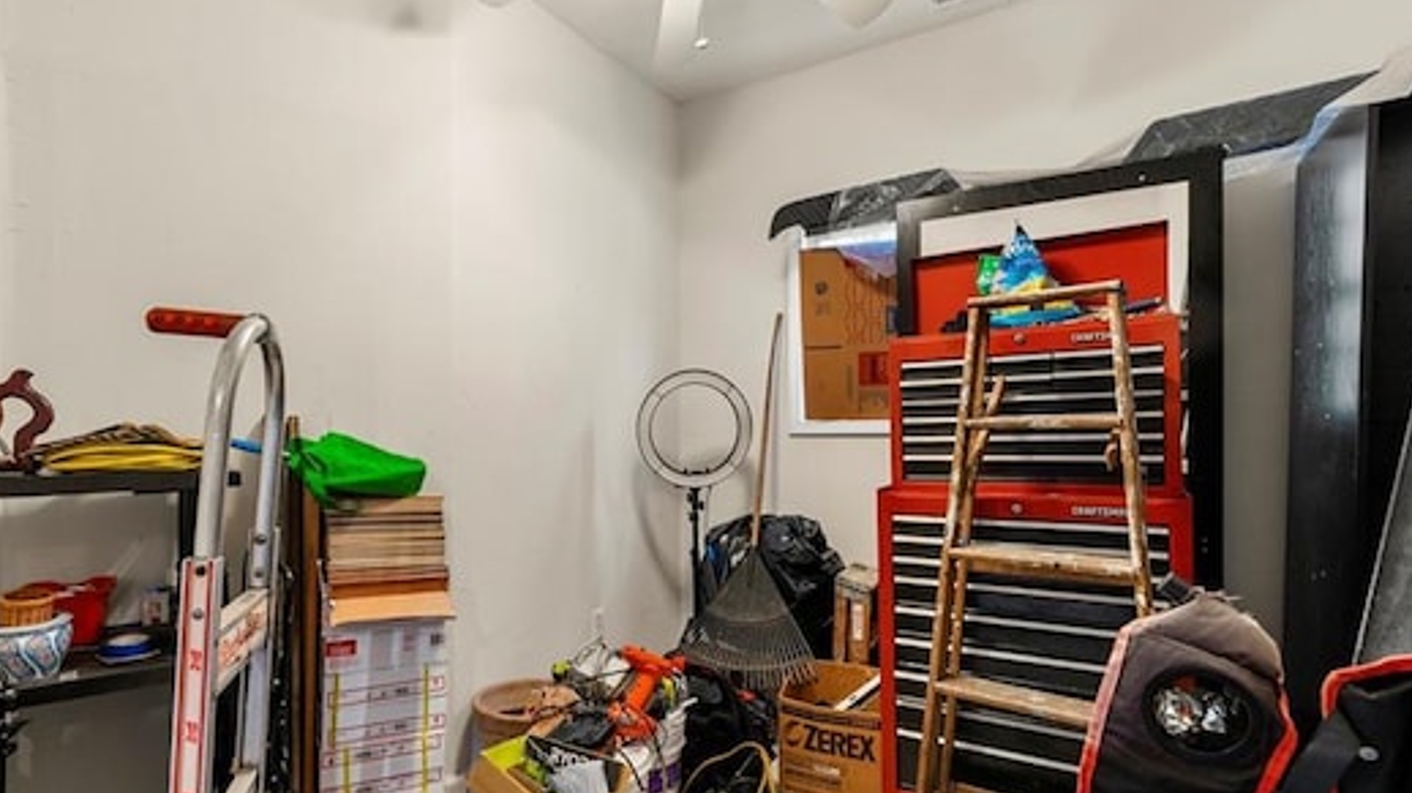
<question>Would the black trash bag at (786, 570) go between two walls 0.5 m apart? Answer in JSON.</question>
<answer>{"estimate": true}</answer>
<question>Can you estimate how far the black trash bag at (786, 570) is from the stack of boxes at (382, 666)? Report lengths in meters. Round it. Answer in JSON.</question>
<answer>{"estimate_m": 1.2}</answer>
<question>Order the stack of boxes at (382, 666) and the black trash bag at (786, 570) by distance to the camera: which is closest? Answer in JSON.</question>
<answer>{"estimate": "stack of boxes"}</answer>
<question>Report the depth value at the yellow step ladder at (1015, 565). Report lengths in meters. Round it. Answer in JSON.</question>
<answer>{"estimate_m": 1.5}</answer>
